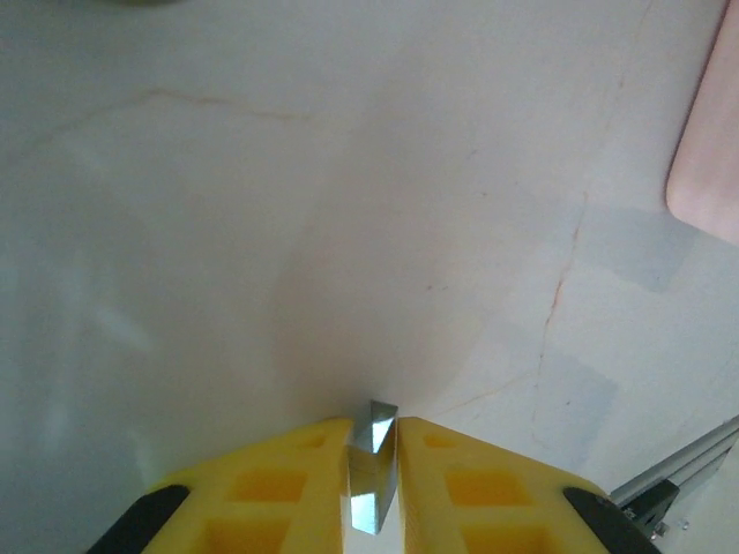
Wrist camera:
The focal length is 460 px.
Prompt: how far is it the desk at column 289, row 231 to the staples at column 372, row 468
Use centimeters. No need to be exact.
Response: Around 5 cm

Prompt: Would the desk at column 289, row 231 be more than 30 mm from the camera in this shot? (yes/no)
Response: Yes

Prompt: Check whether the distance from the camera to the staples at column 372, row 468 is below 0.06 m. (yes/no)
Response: No

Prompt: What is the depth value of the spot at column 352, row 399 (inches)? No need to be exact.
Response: Around 3 in

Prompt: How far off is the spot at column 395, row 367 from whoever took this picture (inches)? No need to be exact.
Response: Around 4 in

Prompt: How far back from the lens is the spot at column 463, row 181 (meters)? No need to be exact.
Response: Around 0.08 m

